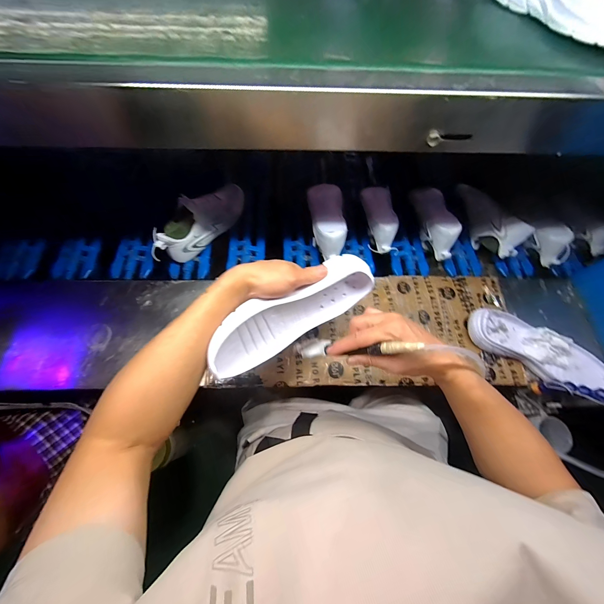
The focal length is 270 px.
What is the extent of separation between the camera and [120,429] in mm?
272

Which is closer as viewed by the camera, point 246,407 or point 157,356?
point 157,356

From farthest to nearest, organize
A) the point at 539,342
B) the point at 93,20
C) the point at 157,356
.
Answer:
the point at 539,342 > the point at 93,20 > the point at 157,356

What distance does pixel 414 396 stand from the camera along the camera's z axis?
656 mm

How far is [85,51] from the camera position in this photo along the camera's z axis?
1.058ft

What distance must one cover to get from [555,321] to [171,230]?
0.899 meters

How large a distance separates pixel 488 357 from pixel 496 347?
3.0cm

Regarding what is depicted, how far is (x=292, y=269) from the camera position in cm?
37.3

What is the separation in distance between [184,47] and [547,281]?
86.4cm

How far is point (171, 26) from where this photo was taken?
1.140ft

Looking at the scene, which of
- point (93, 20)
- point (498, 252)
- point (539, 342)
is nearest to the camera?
point (93, 20)

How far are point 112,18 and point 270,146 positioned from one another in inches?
11.51

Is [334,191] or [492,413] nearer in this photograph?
[492,413]

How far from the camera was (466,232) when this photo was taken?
0.749 meters

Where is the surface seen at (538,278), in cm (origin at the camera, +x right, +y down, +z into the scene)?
(59.7, -6.0, 69.0)

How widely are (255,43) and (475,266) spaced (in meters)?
0.690

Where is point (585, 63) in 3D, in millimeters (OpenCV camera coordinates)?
(372, -312, 358)

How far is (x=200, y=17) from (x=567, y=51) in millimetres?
490

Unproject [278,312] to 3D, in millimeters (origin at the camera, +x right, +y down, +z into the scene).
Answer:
(-35, 15, 401)

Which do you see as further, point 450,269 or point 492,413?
point 450,269

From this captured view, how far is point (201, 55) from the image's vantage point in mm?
327

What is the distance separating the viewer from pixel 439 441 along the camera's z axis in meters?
0.580

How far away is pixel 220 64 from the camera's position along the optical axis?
1.051ft
